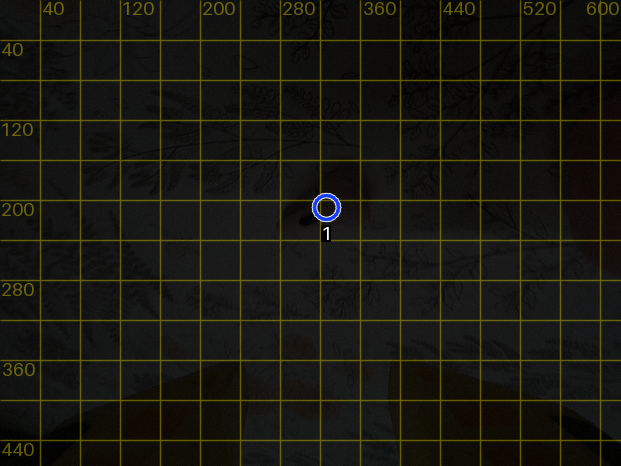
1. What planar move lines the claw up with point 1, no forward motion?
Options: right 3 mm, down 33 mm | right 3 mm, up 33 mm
right 3 mm, up 33 mm
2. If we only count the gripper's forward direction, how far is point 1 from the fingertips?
30 mm
